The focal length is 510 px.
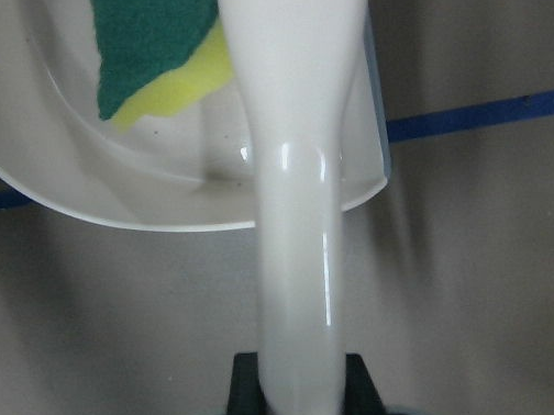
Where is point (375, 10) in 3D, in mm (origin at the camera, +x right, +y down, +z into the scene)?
(42, -84, 215)

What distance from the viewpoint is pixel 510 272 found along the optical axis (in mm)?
234

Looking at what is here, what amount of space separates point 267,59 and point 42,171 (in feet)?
0.436

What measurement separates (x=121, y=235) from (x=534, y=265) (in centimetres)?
20.0

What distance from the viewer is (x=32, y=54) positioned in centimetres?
23.5

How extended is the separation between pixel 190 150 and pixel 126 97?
5.2 cm

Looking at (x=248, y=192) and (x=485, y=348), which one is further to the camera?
(x=485, y=348)

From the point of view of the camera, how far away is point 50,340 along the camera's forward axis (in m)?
0.290

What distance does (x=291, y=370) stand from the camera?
0.130 metres

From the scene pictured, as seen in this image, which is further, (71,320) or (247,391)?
(71,320)

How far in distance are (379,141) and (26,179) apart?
0.491 ft

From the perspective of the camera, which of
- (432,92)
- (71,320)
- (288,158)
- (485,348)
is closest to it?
(288,158)

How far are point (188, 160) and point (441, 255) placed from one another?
127 millimetres

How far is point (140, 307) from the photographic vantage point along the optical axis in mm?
274

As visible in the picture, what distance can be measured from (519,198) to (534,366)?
0.271 ft

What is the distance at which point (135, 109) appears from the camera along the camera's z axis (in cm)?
19.9

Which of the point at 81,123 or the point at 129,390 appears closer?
the point at 81,123

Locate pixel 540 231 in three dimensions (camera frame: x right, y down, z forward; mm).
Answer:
(116, 10, 227)

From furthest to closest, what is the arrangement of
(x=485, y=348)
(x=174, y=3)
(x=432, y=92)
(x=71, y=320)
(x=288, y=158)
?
(x=71, y=320) > (x=485, y=348) > (x=432, y=92) > (x=174, y=3) > (x=288, y=158)

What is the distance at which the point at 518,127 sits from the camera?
8.56 inches

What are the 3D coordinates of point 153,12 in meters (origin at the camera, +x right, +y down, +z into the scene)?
(-0.043, -0.068, 0.174)

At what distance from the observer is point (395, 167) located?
0.758 feet

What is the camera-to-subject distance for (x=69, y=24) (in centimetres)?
23.5
